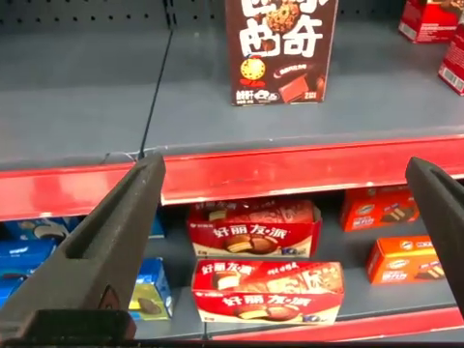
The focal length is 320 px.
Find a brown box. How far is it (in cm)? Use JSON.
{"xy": [280, 29], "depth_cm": 26.2}
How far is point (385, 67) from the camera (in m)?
0.382
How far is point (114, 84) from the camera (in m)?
0.347
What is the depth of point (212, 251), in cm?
65.1
